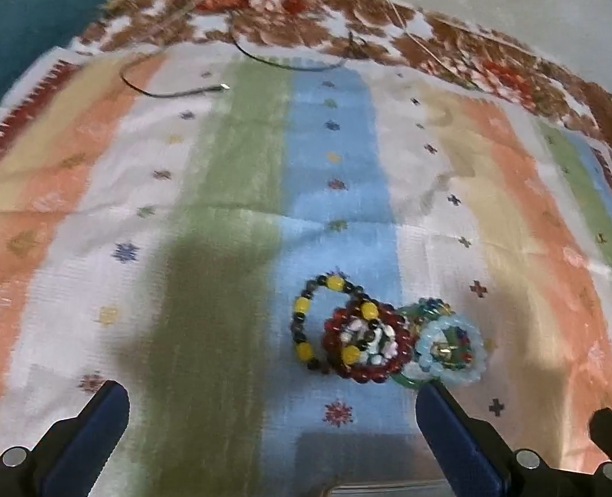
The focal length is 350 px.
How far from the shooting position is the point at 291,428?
0.734 ft

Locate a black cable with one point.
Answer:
(177,94)

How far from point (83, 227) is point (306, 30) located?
605mm

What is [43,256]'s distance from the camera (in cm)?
26.7

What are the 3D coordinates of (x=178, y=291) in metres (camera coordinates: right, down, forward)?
(-0.103, 0.034, 0.271)

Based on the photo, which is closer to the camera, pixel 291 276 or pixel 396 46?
pixel 291 276

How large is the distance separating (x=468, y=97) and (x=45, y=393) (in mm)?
773

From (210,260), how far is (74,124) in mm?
322

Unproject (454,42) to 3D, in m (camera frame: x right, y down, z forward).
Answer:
(0.359, -0.495, 0.683)

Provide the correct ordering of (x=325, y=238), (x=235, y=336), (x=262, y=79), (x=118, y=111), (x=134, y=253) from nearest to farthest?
(x=235, y=336), (x=134, y=253), (x=325, y=238), (x=118, y=111), (x=262, y=79)

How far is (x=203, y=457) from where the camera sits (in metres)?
0.197

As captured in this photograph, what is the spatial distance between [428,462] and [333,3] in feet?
2.921

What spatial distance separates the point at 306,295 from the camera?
29.2 centimetres

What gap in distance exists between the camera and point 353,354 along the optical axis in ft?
0.826

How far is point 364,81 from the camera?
545 millimetres

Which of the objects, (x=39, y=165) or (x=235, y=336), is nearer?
(x=235, y=336)

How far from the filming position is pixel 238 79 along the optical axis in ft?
1.623

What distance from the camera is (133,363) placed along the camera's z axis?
0.749 feet
